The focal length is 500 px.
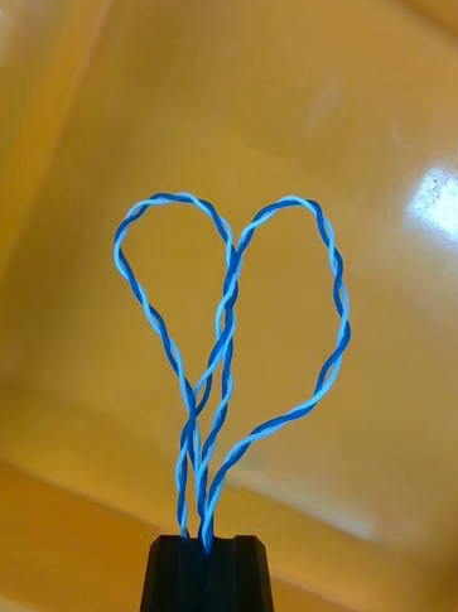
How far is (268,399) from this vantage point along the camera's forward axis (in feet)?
0.785

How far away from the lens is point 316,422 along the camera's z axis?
0.800ft

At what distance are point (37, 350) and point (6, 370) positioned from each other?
1.9cm

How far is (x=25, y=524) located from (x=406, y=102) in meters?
0.249

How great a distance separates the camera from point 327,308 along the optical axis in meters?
0.225

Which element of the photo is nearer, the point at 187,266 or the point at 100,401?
the point at 187,266

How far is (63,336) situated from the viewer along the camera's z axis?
22.8cm

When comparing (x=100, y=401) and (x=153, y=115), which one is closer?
(x=153, y=115)

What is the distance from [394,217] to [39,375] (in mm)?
176

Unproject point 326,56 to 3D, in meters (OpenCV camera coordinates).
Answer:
(0.037, -0.095, 0.191)

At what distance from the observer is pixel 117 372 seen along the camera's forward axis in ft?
0.768

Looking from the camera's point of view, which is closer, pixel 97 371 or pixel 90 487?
pixel 97 371

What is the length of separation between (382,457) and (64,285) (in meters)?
0.176

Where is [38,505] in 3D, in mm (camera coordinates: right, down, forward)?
(-95, 99, 242)

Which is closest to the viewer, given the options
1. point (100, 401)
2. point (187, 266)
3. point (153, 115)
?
point (153, 115)

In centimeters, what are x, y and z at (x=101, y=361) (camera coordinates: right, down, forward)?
(-6.0, 2.6, 23.2)

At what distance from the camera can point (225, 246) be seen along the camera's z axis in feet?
0.703

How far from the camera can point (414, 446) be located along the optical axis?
0.249 meters

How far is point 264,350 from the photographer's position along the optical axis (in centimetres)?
23.1

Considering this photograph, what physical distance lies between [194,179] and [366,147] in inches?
2.77

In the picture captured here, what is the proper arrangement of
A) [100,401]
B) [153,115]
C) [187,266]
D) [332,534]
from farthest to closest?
[332,534] > [100,401] > [187,266] > [153,115]

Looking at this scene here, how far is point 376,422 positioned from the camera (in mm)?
244

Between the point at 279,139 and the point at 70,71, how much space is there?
85 mm
